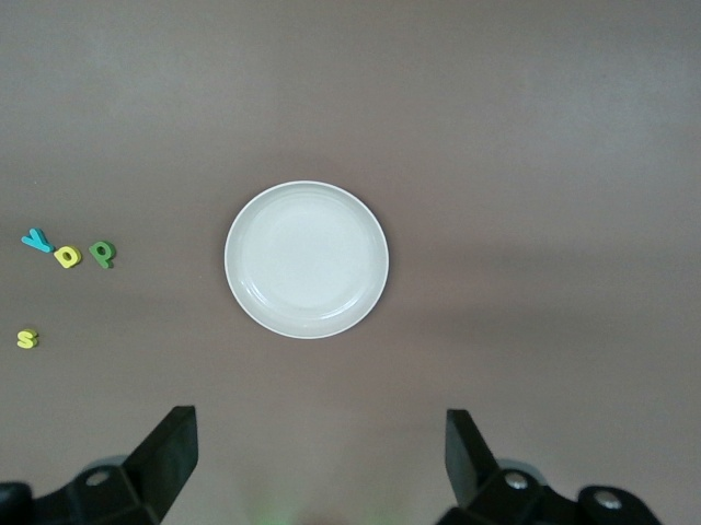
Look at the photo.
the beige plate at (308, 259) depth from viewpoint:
21.1 inches
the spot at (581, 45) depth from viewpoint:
18.9 inches
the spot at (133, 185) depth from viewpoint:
20.2 inches
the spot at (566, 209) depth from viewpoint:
20.8 inches
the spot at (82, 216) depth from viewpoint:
20.5 inches
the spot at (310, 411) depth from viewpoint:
23.5 inches
